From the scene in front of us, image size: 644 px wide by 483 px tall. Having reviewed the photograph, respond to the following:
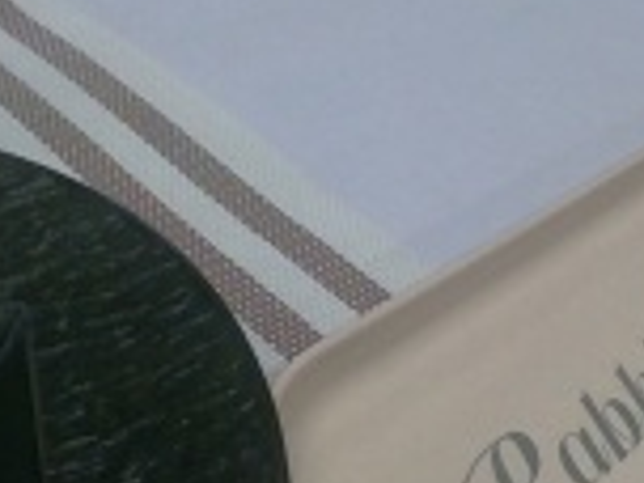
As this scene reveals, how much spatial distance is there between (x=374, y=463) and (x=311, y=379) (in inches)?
0.85

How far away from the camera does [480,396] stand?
19.9 cm

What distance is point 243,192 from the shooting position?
25.1cm

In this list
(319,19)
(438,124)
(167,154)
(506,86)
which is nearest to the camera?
(167,154)

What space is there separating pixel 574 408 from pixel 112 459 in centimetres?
9.9

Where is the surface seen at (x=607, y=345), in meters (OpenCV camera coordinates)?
(0.068, 0.025, 0.213)

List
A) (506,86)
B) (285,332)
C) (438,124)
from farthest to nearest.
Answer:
(506,86) → (438,124) → (285,332)

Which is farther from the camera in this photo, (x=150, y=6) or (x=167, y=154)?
(x=150, y=6)

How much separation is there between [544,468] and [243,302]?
79mm

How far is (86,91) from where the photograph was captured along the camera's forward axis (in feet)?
0.922

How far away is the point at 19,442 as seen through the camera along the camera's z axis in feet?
0.275

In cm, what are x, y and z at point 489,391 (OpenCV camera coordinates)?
(3.7, 3.3, 20.0)

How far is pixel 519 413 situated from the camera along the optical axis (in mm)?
196

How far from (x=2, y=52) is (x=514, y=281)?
0.175 meters

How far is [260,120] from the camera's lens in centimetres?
27.8

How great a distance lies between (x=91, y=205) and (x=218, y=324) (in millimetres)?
46

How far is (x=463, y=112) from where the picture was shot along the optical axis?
0.961 feet

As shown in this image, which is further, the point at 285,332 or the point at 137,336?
the point at 285,332

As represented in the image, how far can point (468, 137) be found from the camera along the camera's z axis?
0.925ft

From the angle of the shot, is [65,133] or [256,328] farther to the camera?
[65,133]

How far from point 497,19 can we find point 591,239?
0.133 m

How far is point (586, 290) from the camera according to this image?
227 millimetres

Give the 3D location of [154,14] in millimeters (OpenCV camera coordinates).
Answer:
(-57, -77, 322)
